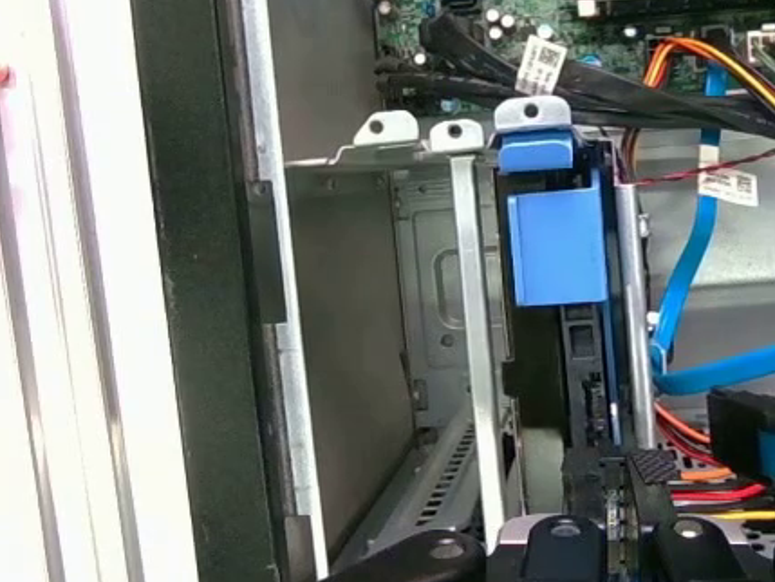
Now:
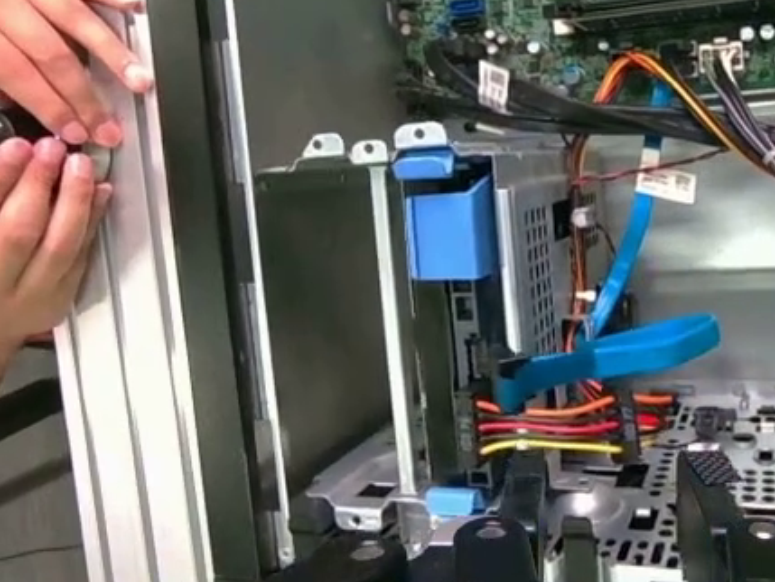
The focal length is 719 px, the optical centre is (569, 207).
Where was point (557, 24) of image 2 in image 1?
[582, 4]
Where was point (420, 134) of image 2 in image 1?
[531, 111]
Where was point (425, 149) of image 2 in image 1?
[536, 131]
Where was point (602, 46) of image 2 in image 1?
[629, 32]
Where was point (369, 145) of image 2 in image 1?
[455, 126]
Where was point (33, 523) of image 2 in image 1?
out of view
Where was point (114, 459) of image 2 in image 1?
out of view
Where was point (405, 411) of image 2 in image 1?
[498, 483]
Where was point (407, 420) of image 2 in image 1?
[500, 495]
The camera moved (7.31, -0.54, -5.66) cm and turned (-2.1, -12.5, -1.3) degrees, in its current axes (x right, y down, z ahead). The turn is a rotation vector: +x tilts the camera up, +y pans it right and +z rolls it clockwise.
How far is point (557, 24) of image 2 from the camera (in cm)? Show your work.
Same point in image 1: (582, 4)
Lens distortion: small
Without the rotation = (582, 4) rotated by (2.1, 12.5, 1.3) degrees = (748, -29)
Parallax in x = 748 - 557 = 191 px
Pixels from centre = 748 - 569 = 179 px
Depth = (focal length * move right - pixels from centre * move ahead) / parallax = (719 * 7.31 - 179 * (-5.66)) / 191 = (5255.89 - (-1013.14)) / 191 = 6269.03 / 191 = 32.8 cm
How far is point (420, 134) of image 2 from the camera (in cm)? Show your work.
Same point in image 1: (531, 111)
Lens distortion: small
Without the rotation = (531, 111) rotated by (2.1, 12.5, 1.3) degrees = (692, 83)
Parallax in x = 692 - 420 = 272 px
Pixels from centre = 692 - 569 = 123 px
Depth = (focal length * move right - pixels from centre * move ahead) / parallax = (719 * 7.31 - 123 * (-5.66)) / 272 = (5255.89 - (-696.18)) / 272 = 5952.07 / 272 = 21.9 cm
